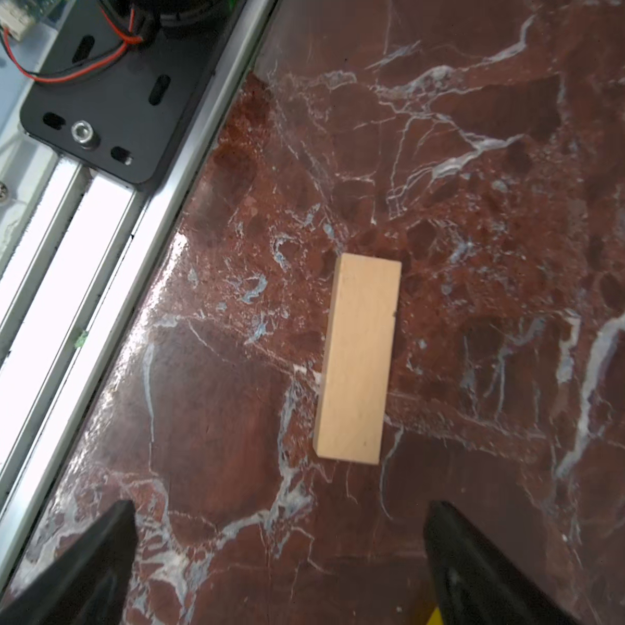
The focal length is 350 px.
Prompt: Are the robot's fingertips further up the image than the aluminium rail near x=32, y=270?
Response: No

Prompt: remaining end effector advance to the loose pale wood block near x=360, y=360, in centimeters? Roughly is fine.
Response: 8 cm

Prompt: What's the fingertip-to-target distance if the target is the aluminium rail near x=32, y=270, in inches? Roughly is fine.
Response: 6 in

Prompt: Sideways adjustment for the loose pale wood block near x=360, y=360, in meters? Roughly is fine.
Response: Right: 0.04 m

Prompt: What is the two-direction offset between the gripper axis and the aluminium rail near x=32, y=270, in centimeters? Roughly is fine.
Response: Left: 12 cm, then up: 3 cm

